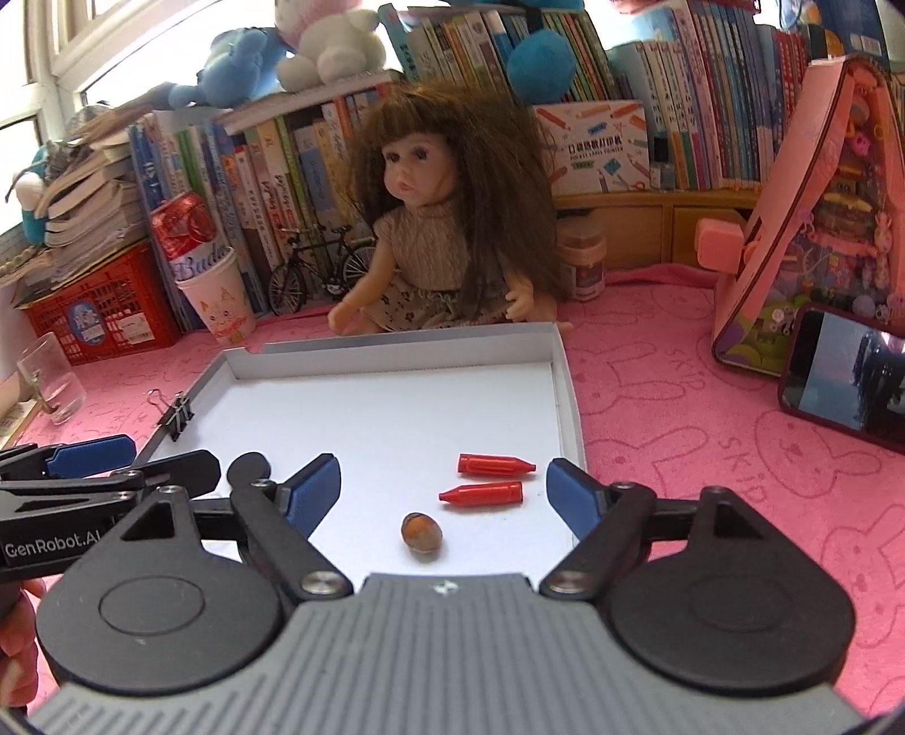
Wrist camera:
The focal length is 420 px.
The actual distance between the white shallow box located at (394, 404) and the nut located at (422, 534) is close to 0.126 metres.
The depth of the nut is 0.201 metres.
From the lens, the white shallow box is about 0.311 metres away.
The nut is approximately 0.021 metres in width.
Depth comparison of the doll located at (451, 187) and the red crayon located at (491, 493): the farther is the doll.
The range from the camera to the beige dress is 0.362 metres.
